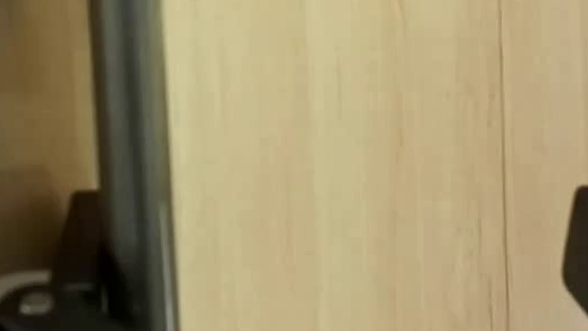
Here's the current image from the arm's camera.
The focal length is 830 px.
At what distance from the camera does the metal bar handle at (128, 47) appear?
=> 12.7 centimetres
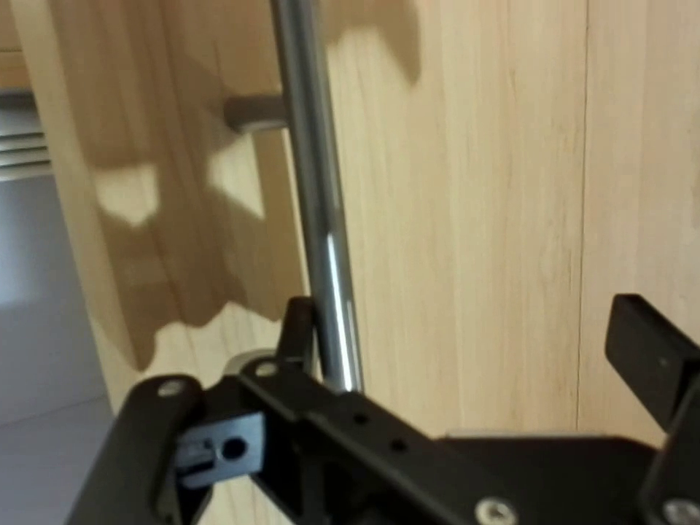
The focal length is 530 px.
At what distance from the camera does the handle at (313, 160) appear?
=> 13.9 centimetres
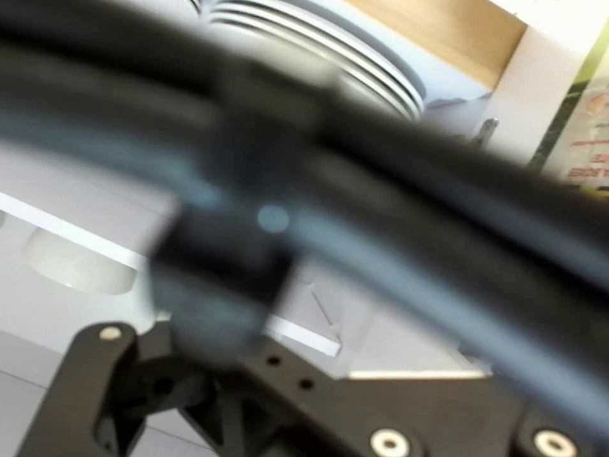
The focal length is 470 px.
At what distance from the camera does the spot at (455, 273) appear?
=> 6.6 centimetres
